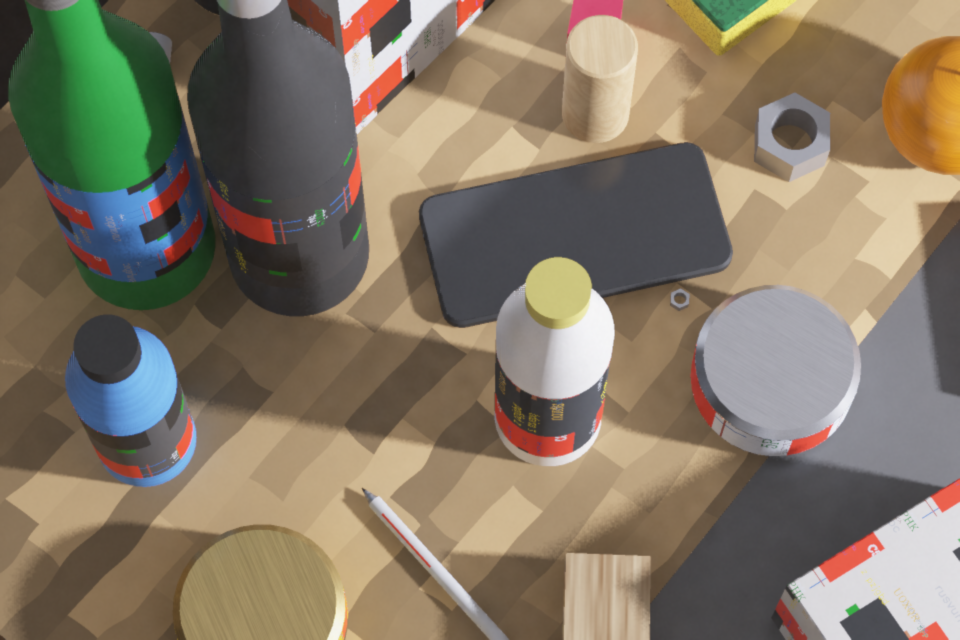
How far does the cylinder located at (599, 78) lie from the point of view of this shot?
A) 551 mm
B) 1186 mm
C) 809 mm
B
How much distance separates the camera from the nut located at (675, 304)?
A) 1219 mm
B) 1933 mm
A
Tell me the distance from the camera to the can located at (775, 370).
A) 541 mm
B) 115 mm
C) 1173 mm
D) 250 mm
C
In this picture, how far from the camera is the phone located at (580, 220)?
A) 1826 mm
B) 1233 mm
B
What is the Euclidean distance between the nut located at (675, 304) and the phone located at (580, 220)?
A) 40 mm
B) 69 mm
B
At what distance from the camera does the spot at (306, 10) appear?
A) 1163 mm
B) 555 mm
C) 2437 mm
A
